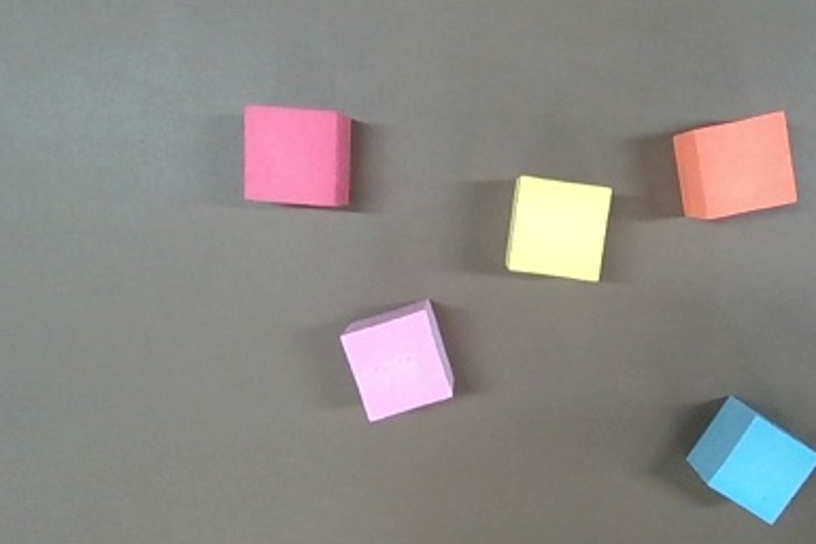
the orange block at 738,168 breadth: 74 mm.
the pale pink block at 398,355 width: 63 mm.
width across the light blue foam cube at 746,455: 77 mm.
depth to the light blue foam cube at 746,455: 581 mm.
